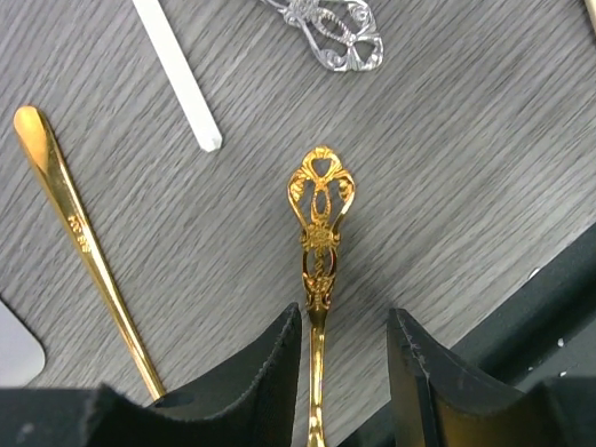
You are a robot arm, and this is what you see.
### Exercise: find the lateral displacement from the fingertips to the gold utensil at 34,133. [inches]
My estimate is 4.2 inches to the left.

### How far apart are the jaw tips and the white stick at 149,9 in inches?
About 4.5 inches.

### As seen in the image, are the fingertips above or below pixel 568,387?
In the image, the fingertips are above pixel 568,387.

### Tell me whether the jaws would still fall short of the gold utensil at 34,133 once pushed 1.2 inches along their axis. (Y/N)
Y

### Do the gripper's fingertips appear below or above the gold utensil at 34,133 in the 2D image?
The gripper's fingertips appear below the gold utensil at 34,133 in the 2D image.

